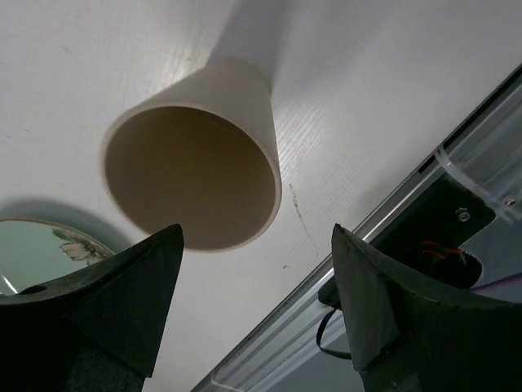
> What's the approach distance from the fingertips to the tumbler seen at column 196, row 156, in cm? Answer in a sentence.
The forward distance from the fingertips along the approach axis to the tumbler seen at column 196, row 156 is 8.7 centimetres.
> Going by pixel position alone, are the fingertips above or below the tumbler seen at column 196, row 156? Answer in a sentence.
In the picture, the fingertips are below the tumbler seen at column 196, row 156.
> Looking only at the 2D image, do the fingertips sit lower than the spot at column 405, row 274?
No.
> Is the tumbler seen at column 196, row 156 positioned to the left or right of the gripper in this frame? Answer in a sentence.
Relative to the gripper, the tumbler seen at column 196, row 156 is on the left.
